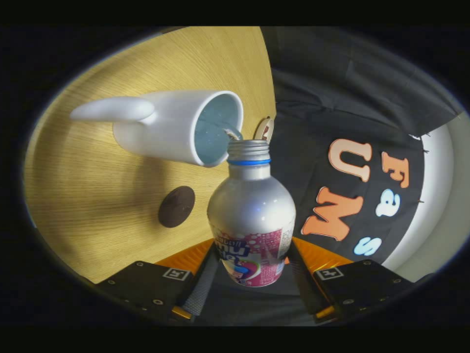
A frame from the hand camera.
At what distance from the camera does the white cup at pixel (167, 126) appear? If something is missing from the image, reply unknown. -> 8.5 cm
